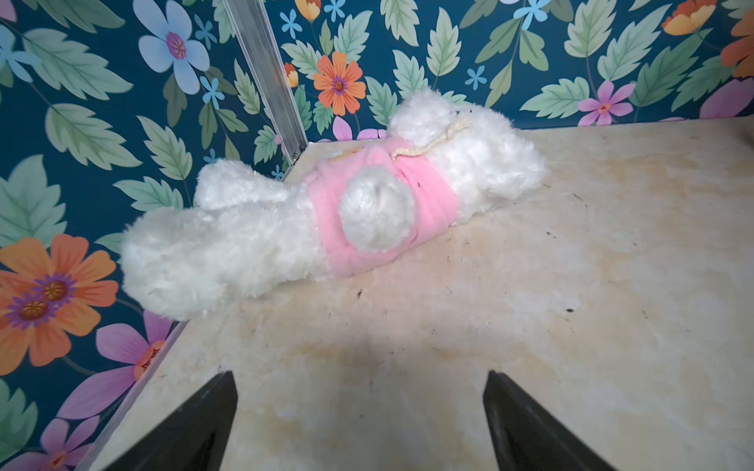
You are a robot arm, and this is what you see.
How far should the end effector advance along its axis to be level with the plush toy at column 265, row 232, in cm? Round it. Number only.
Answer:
10
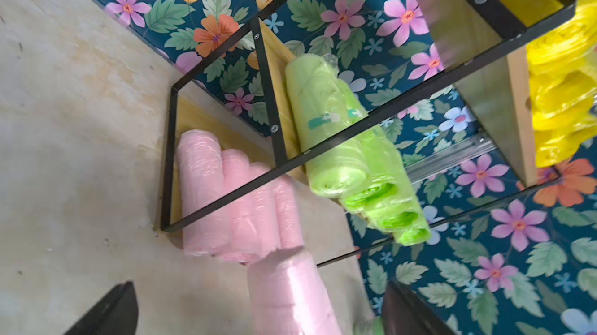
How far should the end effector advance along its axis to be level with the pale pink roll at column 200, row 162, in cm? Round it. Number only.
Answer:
24
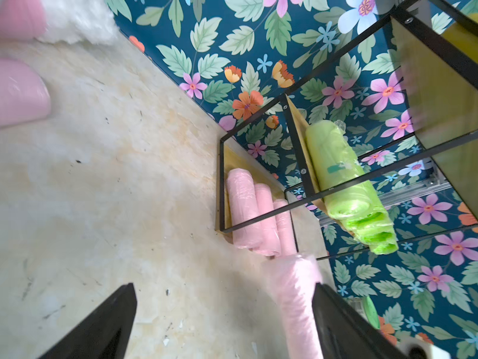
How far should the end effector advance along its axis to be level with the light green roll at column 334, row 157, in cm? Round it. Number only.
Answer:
19
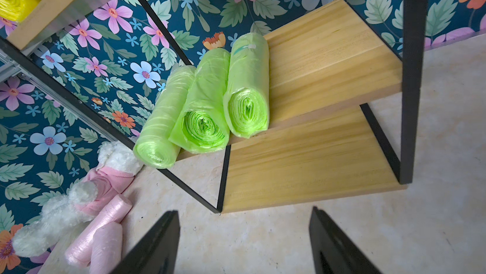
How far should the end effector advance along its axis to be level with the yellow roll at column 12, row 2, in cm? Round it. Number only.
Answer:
10
